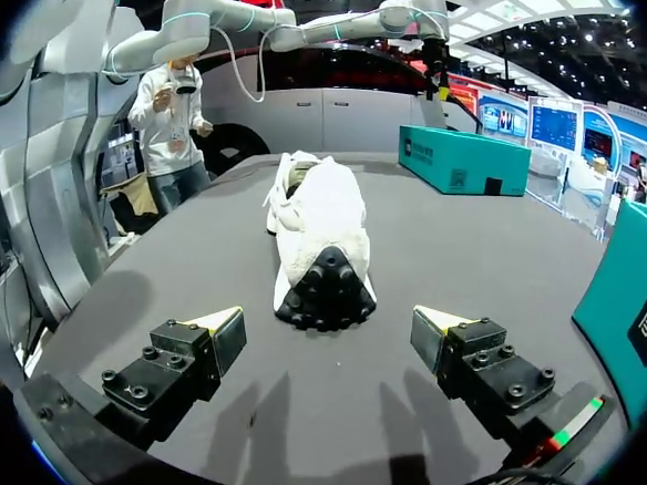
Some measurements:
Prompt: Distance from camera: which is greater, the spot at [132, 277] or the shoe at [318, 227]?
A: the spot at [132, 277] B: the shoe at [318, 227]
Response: A

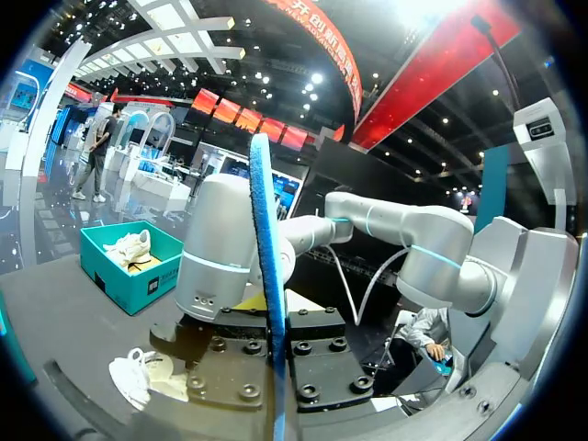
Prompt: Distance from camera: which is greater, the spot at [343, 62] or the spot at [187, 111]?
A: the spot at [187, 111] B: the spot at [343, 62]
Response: A

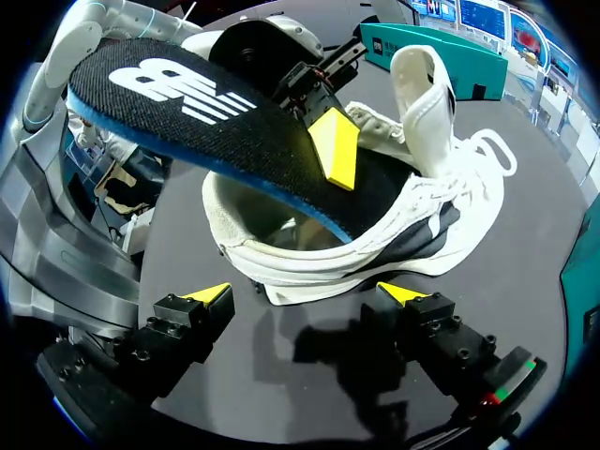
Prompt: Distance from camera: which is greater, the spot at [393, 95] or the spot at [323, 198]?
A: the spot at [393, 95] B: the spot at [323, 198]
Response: A

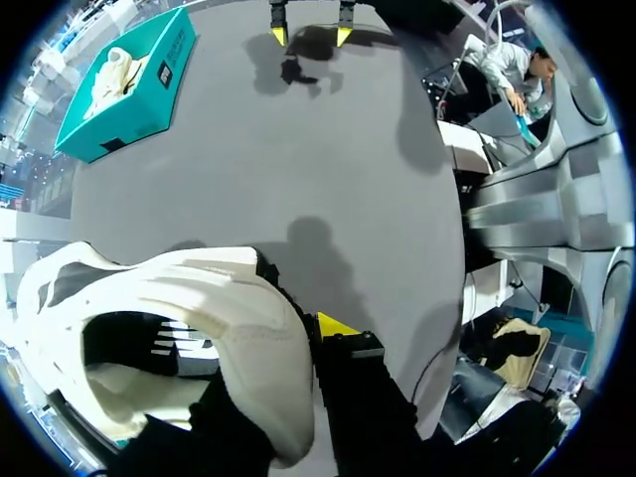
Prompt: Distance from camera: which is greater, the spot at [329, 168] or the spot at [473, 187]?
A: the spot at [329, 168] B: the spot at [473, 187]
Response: B

